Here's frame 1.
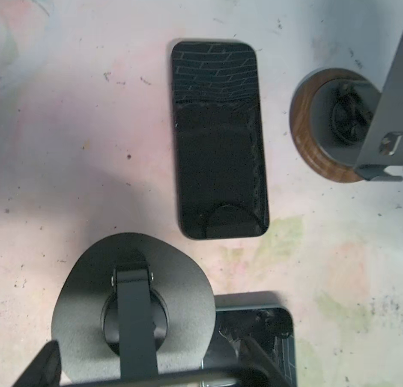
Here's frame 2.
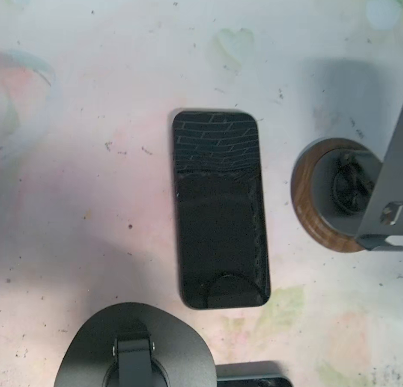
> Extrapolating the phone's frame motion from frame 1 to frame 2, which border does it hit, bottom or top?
bottom
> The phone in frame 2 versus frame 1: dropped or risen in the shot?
dropped
